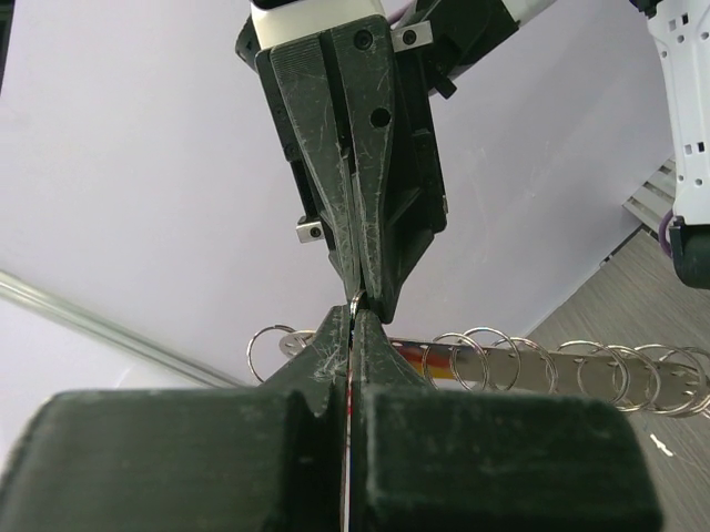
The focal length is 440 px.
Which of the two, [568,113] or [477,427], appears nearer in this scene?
[477,427]

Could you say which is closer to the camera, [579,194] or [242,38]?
[242,38]

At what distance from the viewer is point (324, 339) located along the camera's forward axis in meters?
0.111

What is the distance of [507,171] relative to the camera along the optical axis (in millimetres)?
669

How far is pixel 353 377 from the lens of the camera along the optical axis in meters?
0.088

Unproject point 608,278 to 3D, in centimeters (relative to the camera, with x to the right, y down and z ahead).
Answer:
(38.1, 1.6, 64.7)

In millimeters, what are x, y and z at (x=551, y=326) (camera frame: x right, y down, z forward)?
(321, 95, 705)

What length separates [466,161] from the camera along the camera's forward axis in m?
0.664

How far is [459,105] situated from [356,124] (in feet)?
1.670

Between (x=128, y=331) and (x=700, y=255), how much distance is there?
35.69 inches

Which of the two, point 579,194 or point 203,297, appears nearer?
point 579,194

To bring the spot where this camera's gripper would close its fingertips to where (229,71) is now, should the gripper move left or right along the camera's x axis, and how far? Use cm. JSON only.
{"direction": "left", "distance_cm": 17.7}

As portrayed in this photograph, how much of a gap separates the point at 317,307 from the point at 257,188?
24.8 centimetres

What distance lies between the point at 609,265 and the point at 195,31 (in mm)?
691

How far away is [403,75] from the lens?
0.195 metres

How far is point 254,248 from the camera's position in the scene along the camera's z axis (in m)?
0.757

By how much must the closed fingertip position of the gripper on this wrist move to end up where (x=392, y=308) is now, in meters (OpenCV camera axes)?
(0.015, -0.003, 0.002)

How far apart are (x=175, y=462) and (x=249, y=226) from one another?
0.730m

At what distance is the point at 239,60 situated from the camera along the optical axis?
606 mm

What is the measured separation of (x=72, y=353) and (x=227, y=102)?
548 millimetres

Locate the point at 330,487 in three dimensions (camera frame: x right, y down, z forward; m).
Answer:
(-0.004, 0.031, 0.061)

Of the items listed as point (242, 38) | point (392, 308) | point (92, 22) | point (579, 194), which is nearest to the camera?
point (392, 308)

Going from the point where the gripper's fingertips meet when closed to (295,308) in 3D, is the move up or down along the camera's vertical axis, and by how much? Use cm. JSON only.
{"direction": "down", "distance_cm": 5.9}

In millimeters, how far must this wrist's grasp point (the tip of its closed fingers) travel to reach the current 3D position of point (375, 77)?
95

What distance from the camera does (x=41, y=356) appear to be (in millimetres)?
762

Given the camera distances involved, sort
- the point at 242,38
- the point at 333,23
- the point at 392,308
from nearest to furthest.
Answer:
the point at 392,308
the point at 333,23
the point at 242,38

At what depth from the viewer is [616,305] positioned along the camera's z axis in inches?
23.99
